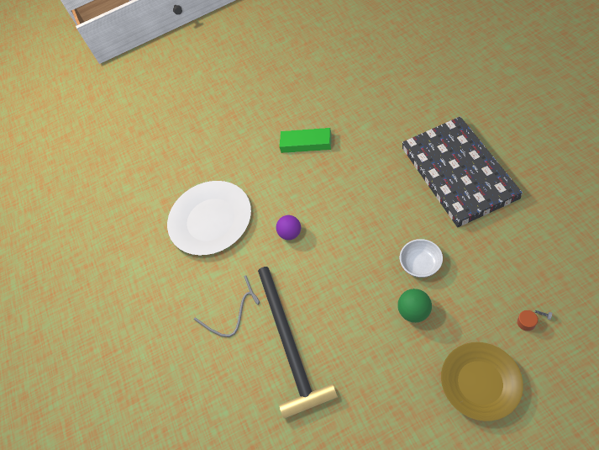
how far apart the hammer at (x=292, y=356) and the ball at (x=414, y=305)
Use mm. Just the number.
259

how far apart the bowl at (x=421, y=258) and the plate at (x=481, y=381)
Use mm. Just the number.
276

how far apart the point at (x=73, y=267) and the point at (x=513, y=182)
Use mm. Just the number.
1041

